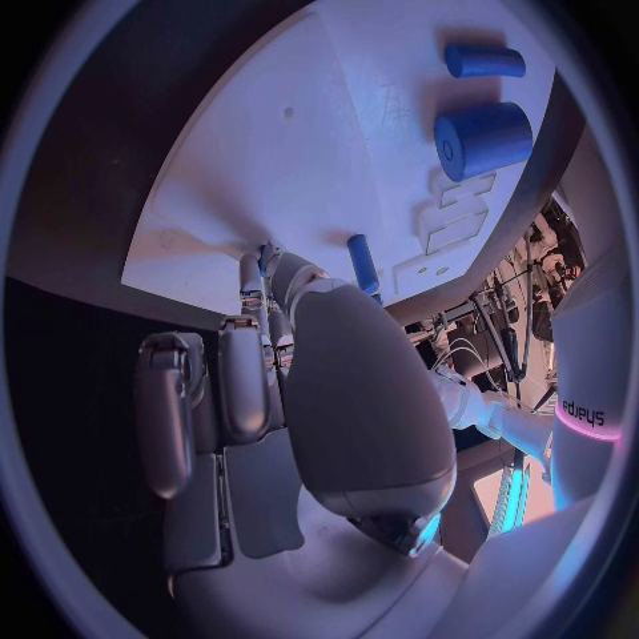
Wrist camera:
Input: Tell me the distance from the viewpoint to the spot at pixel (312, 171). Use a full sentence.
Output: From the lens, the spot at pixel (312, 171) is about 9.3 cm away.
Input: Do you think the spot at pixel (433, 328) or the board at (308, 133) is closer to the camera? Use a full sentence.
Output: Between the spot at pixel (433, 328) and the board at (308, 133), the lens is nearest to the board at (308, 133).
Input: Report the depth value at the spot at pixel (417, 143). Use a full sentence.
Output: In camera coordinates, the spot at pixel (417, 143) has a depth of 8.0 cm.
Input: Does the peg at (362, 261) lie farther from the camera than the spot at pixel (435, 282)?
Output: no
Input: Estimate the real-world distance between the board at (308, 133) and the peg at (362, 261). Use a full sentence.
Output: The distance from the board at (308, 133) to the peg at (362, 261) is 8.1 cm.
